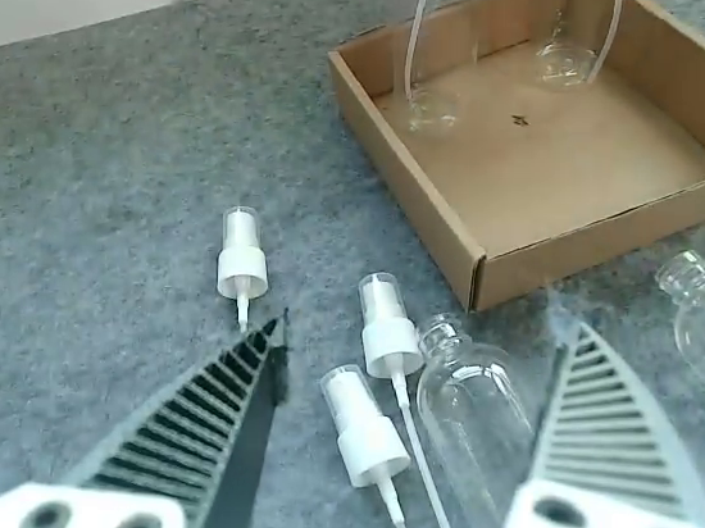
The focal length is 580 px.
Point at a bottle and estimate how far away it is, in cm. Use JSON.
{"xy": [472, 408], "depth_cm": 22.8}
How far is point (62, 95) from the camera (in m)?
0.389
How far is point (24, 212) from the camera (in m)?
0.330
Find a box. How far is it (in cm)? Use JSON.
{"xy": [549, 183], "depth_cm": 28.3}
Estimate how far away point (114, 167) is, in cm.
34.0
